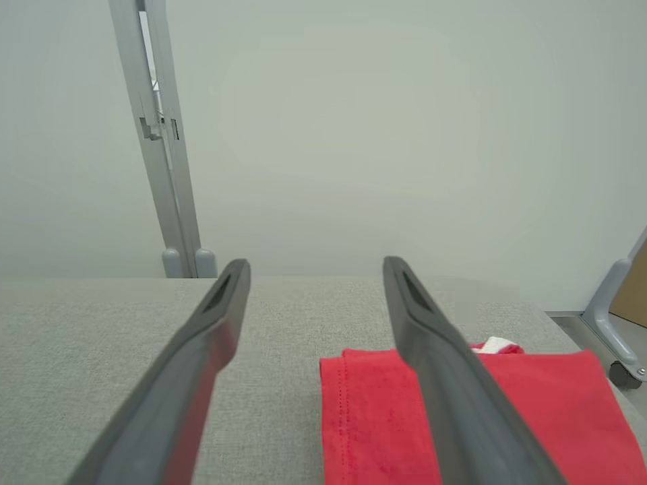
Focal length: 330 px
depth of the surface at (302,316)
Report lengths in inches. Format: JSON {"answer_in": 14.2}
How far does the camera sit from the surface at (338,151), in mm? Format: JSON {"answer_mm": 600}
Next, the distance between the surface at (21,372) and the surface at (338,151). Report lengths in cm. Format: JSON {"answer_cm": 52.1}
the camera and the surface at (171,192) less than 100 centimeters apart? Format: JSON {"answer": true}
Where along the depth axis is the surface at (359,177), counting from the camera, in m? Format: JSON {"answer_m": 0.628}
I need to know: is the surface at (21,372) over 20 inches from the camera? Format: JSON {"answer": false}
